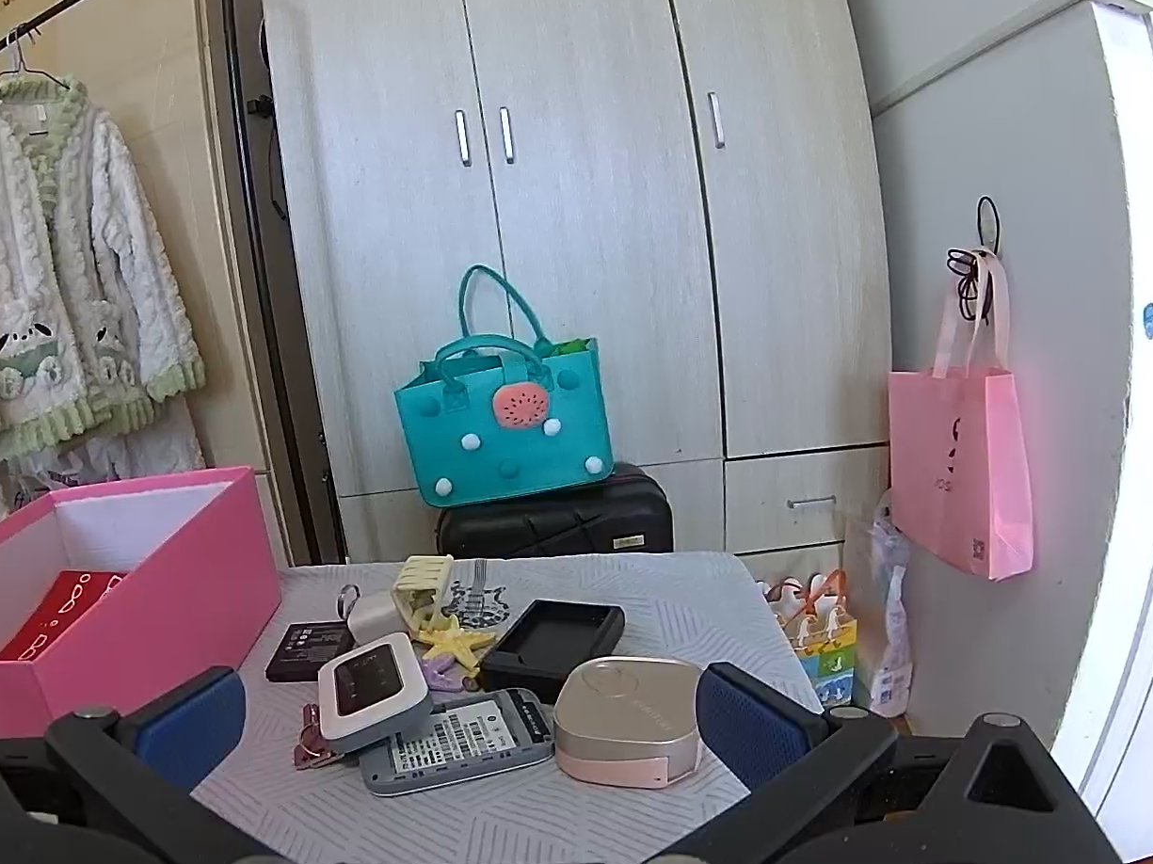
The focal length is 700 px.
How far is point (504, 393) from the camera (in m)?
1.002
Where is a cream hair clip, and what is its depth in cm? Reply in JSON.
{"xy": [424, 582], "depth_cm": 43.5}
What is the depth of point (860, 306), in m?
1.114
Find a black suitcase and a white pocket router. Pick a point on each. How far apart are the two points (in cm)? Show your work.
Black suitcase: at (556, 520), depth ≈ 103.4 cm
White pocket router: at (373, 690), depth ≈ 35.5 cm
Offset in the image plane ≈ 19.3 cm
Depth offset = 103.4 - 35.5 = 67.9 cm
Total distance = √(offset in the image plane² + depth offset²) = √(19.3² + 67.9²) = 70.6 cm
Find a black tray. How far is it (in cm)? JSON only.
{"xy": [556, 633], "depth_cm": 42.5}
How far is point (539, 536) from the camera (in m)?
1.038
